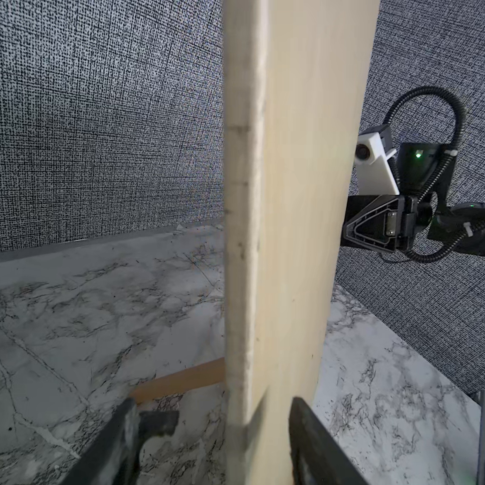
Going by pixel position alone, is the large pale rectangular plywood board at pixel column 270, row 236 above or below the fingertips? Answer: Above.
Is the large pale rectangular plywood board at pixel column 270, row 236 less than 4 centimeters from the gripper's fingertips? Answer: No.
